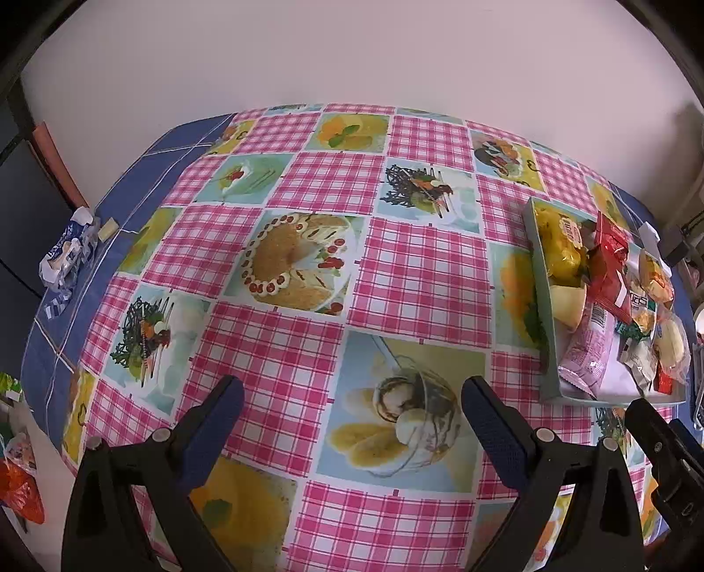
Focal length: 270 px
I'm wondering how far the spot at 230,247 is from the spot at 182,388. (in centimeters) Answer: 15.2 cm
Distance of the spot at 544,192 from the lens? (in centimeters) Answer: 30.0 cm
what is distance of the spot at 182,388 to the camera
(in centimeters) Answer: 19.3 cm
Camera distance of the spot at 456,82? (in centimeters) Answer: 32.2 cm
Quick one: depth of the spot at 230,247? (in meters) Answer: 0.265 m
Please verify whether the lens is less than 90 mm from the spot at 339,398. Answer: Nope
